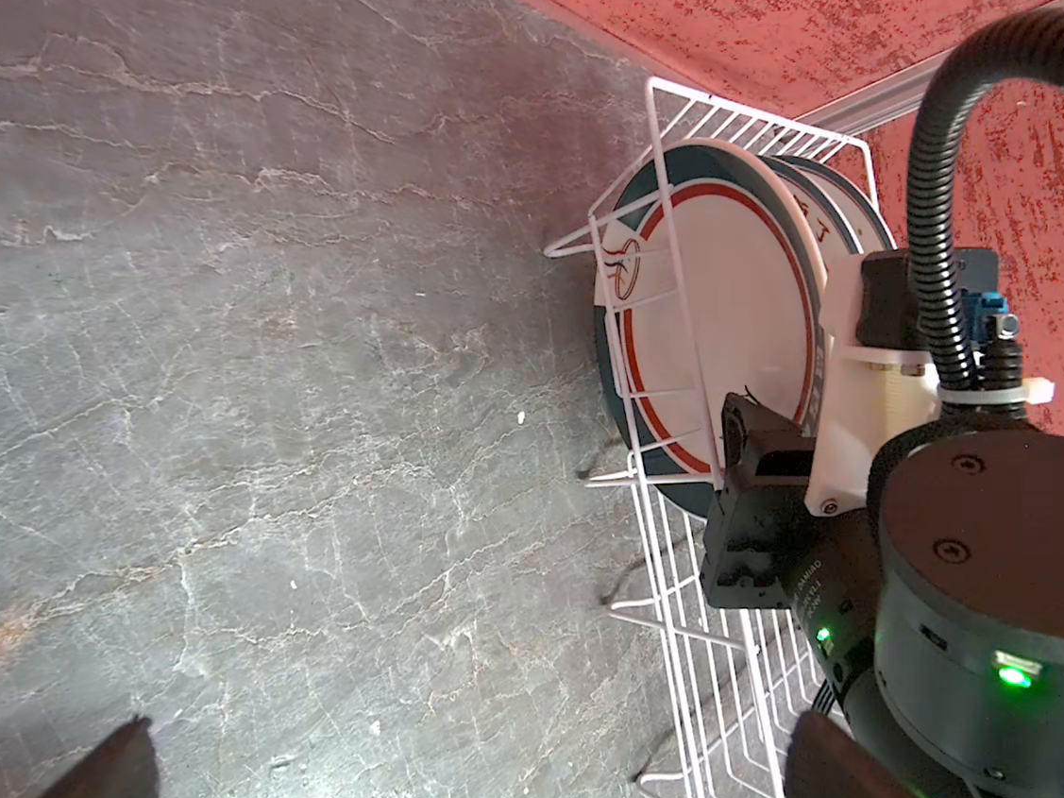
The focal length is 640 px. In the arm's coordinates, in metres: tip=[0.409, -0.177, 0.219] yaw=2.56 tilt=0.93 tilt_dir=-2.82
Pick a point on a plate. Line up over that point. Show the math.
Plate: at (752, 264)
Going straight down, the gripper lands at: (130, 624)
Error right in the picture ≈ 0.245 m
Error up in the picture ≈ 0.157 m
Picture right, in the arm's axes = (cos(yaw), sin(yaw)) = (cos(2.56), sin(2.56)) = (-0.836, 0.549)
Picture up, in the arm's axes = (-sin(yaw), cos(yaw)) = (-0.549, -0.836)
Move = error right · picture right + error up · picture up = 0.245 · (-0.836, 0.549) + 0.157 · (-0.549, -0.836) = (-0.291, 0.003) m
Target = tip + move = (0.409, -0.177) + (-0.291, 0.003) = (0.118, -0.174) m
Length of the move = √((-0.291)² + 0.003²) = 0.291 m
Lined up already (within 0.02 m)? 0.291 ≥ 0.02, so no
